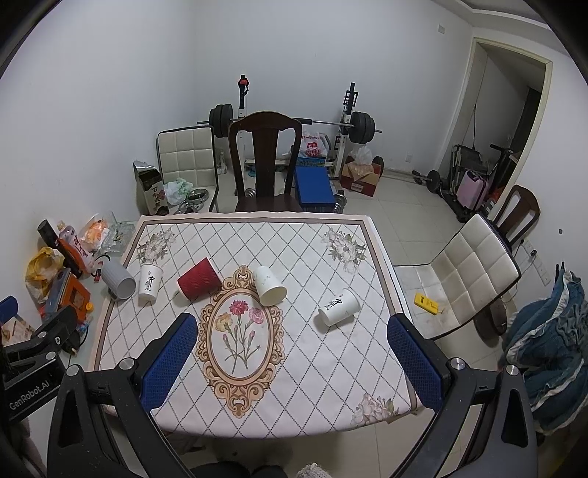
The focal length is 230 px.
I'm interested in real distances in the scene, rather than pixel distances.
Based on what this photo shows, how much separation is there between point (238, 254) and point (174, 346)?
0.600 m

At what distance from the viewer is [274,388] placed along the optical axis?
1.419 ft

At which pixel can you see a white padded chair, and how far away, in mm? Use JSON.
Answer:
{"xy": [463, 279], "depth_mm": 860}

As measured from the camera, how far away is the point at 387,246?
1.766 m

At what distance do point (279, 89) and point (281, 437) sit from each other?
96.39 inches

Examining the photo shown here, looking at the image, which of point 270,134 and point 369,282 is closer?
point 369,282

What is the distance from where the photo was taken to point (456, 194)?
89.34 inches

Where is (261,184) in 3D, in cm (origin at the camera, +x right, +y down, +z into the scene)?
(-19.0, -40.1, 133.9)

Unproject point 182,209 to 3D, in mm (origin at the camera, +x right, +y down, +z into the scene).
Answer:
(-659, -239, 1230)

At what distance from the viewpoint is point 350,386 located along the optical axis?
0.444m

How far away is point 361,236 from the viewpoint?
2.527ft

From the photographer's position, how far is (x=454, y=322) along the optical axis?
85.6 cm

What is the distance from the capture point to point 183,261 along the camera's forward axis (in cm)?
64.0

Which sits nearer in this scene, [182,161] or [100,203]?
[100,203]

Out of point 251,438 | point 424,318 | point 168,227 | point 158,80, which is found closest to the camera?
point 251,438

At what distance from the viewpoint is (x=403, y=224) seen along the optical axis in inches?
78.35

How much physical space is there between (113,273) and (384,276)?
0.815 m

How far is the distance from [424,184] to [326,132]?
1535 millimetres
